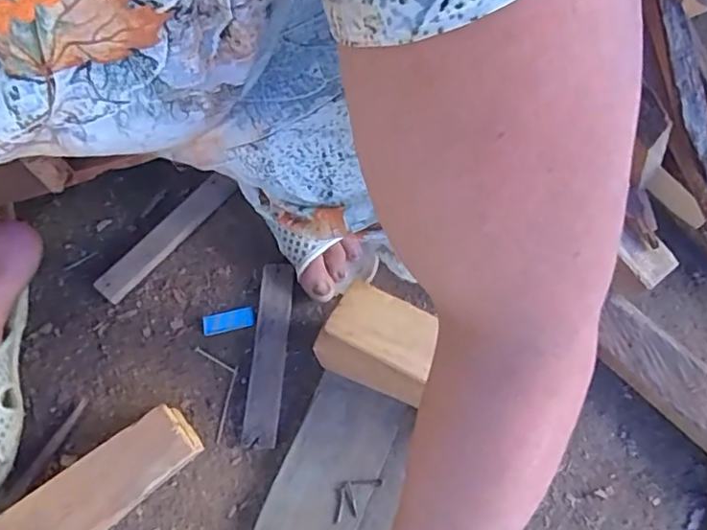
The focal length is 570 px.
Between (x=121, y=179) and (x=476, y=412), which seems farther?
(x=121, y=179)

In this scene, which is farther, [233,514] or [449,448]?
[233,514]

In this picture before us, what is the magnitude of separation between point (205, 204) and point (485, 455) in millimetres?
452

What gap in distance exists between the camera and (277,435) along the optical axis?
519mm

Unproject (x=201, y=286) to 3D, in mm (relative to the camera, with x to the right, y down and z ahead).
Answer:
(-151, 21, 577)

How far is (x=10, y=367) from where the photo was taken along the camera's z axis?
0.537 m

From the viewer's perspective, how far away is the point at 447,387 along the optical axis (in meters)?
0.239

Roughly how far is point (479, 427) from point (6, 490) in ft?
1.554

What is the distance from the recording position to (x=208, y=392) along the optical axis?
53.8cm

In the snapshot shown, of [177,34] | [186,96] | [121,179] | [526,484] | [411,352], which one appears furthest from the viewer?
[121,179]

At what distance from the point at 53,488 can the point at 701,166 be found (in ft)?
1.997

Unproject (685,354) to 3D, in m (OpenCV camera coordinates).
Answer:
(0.295, 0.079, 0.490)

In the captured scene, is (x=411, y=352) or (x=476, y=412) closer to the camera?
(x=476, y=412)

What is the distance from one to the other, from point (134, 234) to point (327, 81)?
407mm

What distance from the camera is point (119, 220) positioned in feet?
1.969

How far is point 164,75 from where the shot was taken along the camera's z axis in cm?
20.0

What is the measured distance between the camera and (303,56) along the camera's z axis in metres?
0.255

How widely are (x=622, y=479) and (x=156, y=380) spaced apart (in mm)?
433

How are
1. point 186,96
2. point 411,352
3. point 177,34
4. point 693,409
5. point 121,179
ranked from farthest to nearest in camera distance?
1. point 121,179
2. point 693,409
3. point 411,352
4. point 186,96
5. point 177,34

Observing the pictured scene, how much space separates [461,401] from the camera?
23.1 centimetres

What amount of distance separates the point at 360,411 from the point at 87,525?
0.755 feet

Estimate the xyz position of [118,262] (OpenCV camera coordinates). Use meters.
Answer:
(-0.231, -0.003, 0.573)

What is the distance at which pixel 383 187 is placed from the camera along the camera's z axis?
20.0 centimetres
